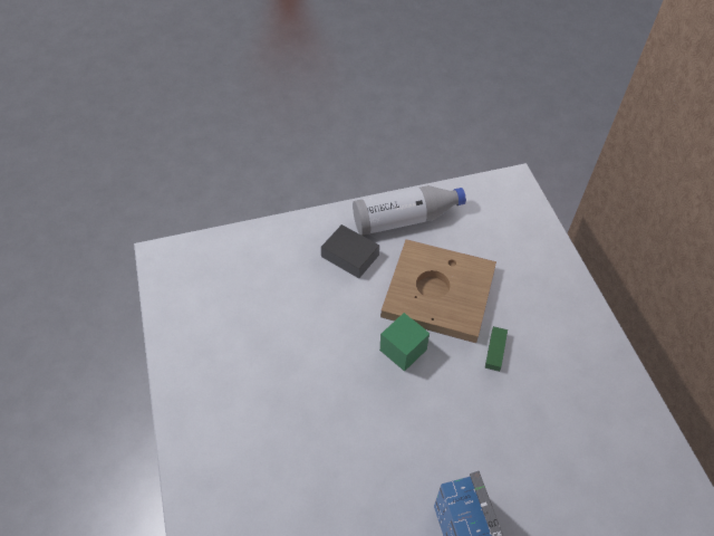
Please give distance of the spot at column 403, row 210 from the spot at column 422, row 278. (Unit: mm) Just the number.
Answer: 119
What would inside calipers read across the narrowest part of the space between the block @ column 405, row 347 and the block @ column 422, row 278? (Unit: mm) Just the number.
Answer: 11
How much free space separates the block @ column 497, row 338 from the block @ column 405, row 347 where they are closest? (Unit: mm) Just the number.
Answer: 90
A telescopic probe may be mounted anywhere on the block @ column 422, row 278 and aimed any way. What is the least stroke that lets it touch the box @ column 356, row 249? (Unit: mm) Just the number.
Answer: 36
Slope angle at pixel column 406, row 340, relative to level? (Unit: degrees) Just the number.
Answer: 0
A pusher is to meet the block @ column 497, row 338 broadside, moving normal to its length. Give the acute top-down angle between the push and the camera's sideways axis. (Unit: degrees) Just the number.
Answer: 15
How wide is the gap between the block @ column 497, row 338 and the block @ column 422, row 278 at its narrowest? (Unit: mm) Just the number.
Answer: 18
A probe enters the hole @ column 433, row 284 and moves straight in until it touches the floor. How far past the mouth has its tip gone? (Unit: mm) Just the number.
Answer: 19
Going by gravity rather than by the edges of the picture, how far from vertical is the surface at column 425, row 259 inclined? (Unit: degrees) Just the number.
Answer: 90
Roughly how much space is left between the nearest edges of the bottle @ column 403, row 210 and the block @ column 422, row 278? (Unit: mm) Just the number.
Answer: 28
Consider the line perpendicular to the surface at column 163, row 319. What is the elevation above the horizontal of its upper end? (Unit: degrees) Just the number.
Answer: 90
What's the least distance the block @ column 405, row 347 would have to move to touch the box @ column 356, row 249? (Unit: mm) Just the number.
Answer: 116
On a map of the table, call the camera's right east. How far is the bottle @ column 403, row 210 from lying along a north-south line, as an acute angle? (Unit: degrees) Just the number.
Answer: 74
